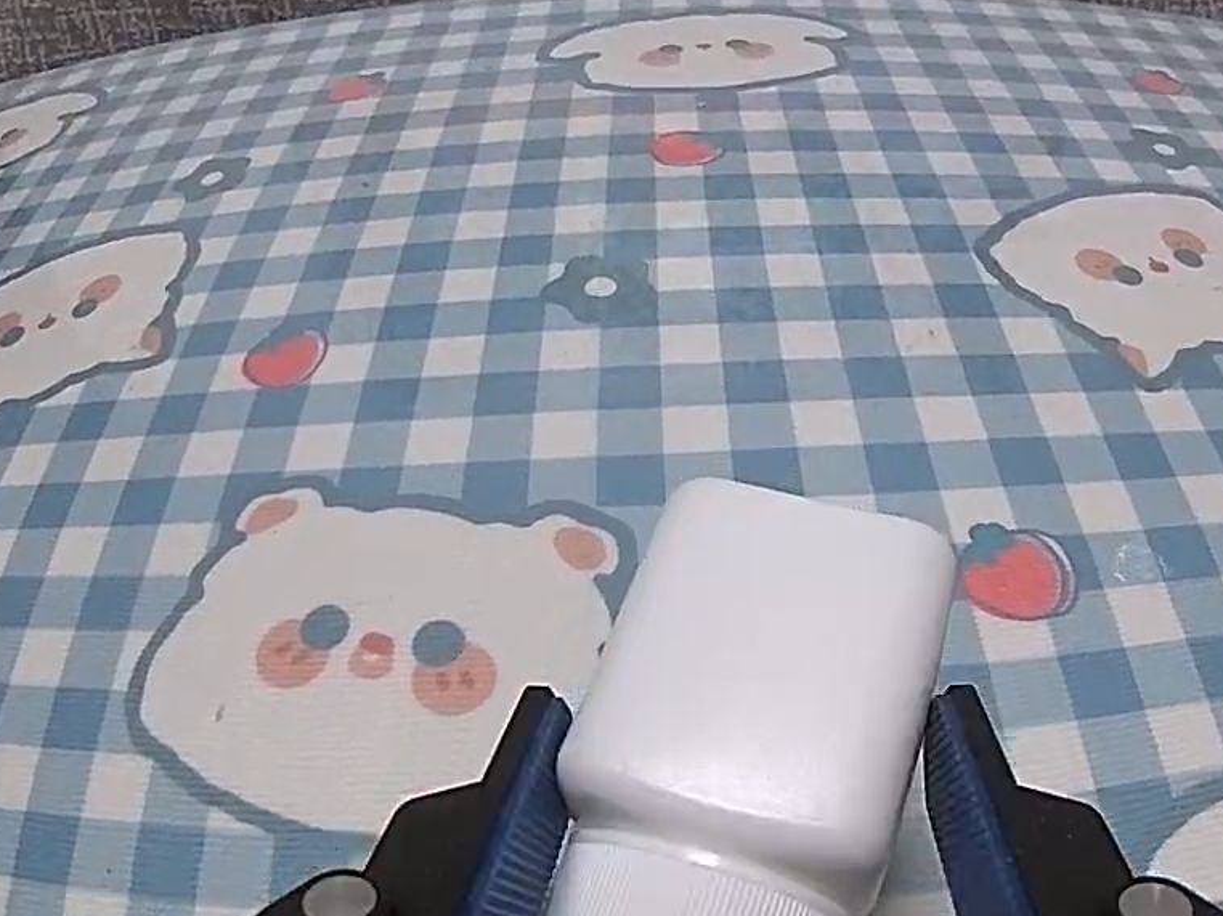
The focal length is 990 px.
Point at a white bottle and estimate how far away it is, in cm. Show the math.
Position in the image: (737, 756)
Endpoints: (580, 714), (902, 801)
Size in pixels = sqrt((902 - 580)^2 + (801 - 714)^2) = 334 px
Actual size: about 3.8 cm
Depth = focal length * actual size / size in pixels = 990 * 3.8 / 334 = 11.3 cm
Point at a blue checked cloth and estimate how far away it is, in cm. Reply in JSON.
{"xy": [230, 408], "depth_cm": 22.5}
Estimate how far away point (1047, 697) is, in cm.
18.1
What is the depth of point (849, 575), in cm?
12.1
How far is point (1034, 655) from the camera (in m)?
0.19
